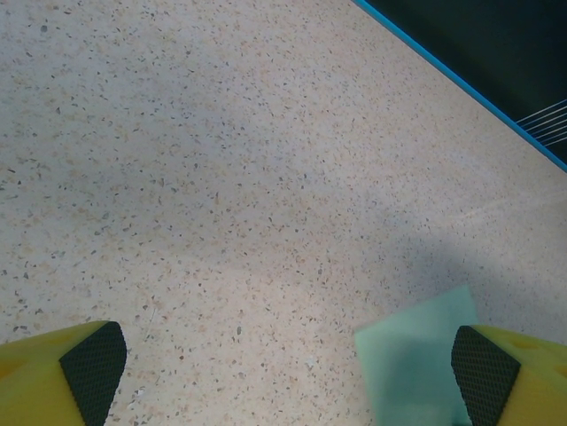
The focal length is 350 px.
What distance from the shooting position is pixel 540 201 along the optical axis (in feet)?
1.916

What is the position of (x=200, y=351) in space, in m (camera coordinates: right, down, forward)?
(-0.053, 0.088, 0.218)

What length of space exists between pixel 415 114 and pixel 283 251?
0.931ft

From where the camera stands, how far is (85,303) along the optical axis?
7.53 inches

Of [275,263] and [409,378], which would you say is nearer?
[275,263]

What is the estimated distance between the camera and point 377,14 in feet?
1.558

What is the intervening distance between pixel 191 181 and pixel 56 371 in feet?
0.616

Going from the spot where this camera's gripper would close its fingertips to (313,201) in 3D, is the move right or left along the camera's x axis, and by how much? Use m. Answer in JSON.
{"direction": "right", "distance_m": 0.025}

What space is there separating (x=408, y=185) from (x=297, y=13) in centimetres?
22.1

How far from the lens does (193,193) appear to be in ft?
0.802

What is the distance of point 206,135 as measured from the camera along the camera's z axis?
0.863 ft

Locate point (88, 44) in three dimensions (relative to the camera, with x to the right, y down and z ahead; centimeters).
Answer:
(-13.2, -11.3, 23.1)

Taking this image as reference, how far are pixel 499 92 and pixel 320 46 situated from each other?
1.287ft

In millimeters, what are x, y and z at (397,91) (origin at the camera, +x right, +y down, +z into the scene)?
(142, -150, 427)

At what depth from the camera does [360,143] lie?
36.0 centimetres

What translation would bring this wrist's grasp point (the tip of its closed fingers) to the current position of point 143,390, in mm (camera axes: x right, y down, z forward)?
(-81, 67, 102)

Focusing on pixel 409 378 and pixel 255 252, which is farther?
pixel 409 378

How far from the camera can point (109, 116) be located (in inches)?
8.92

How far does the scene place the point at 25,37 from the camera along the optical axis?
21.1 cm

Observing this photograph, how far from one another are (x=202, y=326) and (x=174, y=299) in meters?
0.025

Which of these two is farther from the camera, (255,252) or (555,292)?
(555,292)

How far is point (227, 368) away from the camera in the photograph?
224 millimetres

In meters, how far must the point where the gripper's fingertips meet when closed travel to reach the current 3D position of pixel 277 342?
0.166

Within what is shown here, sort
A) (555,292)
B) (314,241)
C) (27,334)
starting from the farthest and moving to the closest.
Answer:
(555,292) > (314,241) > (27,334)

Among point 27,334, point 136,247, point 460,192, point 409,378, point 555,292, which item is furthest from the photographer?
point 555,292

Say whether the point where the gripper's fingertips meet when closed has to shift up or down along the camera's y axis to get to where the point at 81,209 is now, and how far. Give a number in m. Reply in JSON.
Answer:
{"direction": "up", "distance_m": 0.036}
